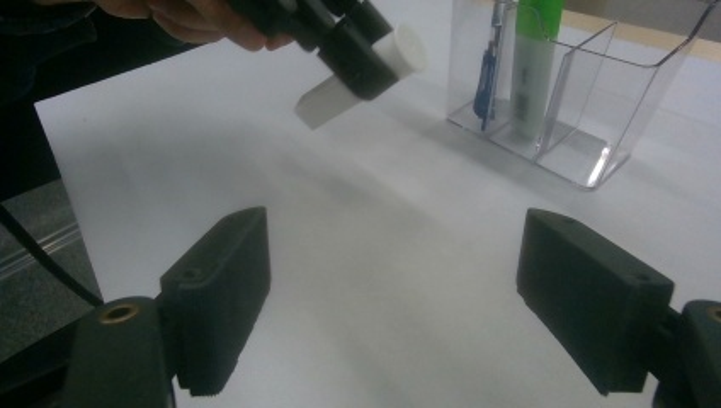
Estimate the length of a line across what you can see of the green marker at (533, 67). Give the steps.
Real span ~ 2.2 cm
Edge pixels: (513, 64), (550, 70)
Span in pixels = sqrt((550 - 513)**2 + (70 - 64)**2) = 37 px
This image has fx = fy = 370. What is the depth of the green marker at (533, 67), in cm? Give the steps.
Depth = focal length * real span / span in pixels = 370 * 2.2 / 37 = 22.0 cm
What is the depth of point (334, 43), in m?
0.179
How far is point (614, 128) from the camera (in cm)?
20.3
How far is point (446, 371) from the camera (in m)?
0.172
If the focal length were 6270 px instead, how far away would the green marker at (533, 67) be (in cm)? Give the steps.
Depth = focal length * real span / span in pixels = 6270 * 2.2 / 37 = 372.8 cm
